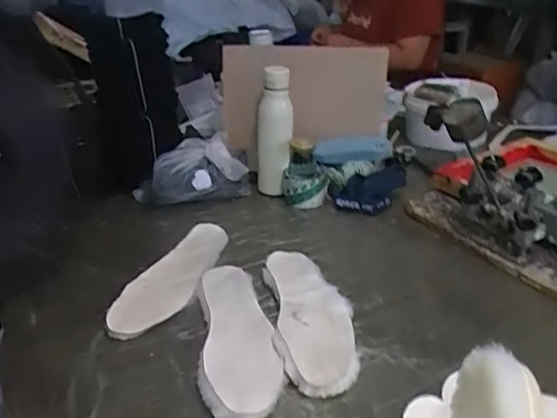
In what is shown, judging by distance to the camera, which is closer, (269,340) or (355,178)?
(269,340)

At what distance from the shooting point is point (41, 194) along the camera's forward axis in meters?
0.818

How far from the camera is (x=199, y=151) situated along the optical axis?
0.959 m

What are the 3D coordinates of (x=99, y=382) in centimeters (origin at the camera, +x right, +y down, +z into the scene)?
(-20.9, 20.4, 59.8)

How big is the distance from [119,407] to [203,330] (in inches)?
5.36

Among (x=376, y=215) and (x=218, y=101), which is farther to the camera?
(x=218, y=101)

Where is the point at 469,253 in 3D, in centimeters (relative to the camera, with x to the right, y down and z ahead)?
(29.8, 6.9, 79.6)

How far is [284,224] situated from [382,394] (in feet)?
1.393

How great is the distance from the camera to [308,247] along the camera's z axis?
2.727 ft

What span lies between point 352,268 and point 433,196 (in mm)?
268

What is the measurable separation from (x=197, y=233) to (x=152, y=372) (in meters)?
0.289

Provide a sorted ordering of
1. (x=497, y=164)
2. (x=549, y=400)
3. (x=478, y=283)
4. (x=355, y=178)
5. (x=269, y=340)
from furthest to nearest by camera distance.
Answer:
(x=355, y=178), (x=497, y=164), (x=478, y=283), (x=269, y=340), (x=549, y=400)

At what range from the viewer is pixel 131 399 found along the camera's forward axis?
0.569m

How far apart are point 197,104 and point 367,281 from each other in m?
0.632

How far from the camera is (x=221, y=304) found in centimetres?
68.0

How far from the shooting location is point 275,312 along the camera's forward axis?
67.7 cm

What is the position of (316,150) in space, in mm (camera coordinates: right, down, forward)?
(71, -111, 961)

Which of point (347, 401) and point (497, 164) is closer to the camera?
point (347, 401)

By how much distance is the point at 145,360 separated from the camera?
62.0 centimetres

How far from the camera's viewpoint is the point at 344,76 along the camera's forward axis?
101.7cm

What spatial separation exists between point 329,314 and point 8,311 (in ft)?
1.377

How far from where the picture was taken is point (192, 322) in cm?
66.7

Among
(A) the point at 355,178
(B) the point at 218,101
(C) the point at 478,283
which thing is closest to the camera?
(C) the point at 478,283
